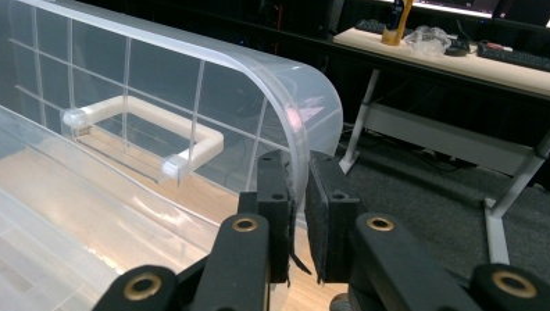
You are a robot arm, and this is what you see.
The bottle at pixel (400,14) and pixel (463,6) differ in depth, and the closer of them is the bottle at pixel (400,14).
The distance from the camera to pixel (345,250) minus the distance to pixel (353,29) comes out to -43.1in.
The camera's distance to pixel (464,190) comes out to 64.3in.
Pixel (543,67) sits 39.9in from the camera.
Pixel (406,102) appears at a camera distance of 65.5in.
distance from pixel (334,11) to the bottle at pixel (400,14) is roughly 17.8in
